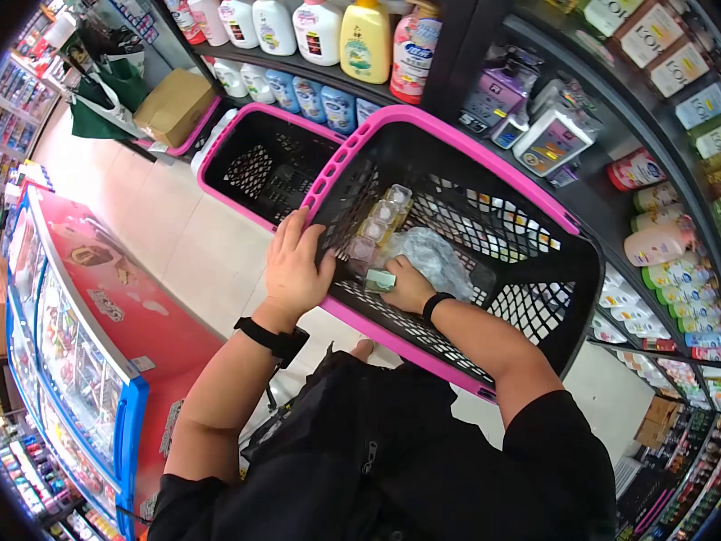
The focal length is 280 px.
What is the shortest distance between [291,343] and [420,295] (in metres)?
0.25

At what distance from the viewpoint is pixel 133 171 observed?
4.055 feet

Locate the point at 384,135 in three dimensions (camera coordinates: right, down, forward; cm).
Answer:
(4.4, -25.5, 48.2)

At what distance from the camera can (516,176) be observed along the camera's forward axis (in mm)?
415

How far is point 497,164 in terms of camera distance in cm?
41.8

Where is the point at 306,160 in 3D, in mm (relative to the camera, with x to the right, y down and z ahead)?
(-222, -448, 1062)

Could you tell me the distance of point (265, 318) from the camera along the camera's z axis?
35.6 centimetres

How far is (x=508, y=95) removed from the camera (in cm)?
35.7

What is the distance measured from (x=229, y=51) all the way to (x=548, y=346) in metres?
1.20

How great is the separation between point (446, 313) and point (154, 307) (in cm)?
122.0

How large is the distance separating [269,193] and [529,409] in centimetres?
131.3

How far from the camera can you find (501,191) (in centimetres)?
46.7

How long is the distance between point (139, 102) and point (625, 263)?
5.818 feet

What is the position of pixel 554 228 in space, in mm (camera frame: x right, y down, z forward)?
(387, -84, 452)

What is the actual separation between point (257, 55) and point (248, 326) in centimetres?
74.3

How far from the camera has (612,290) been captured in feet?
2.22

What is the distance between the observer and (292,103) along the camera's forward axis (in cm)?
79.9

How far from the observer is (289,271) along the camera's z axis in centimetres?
36.9
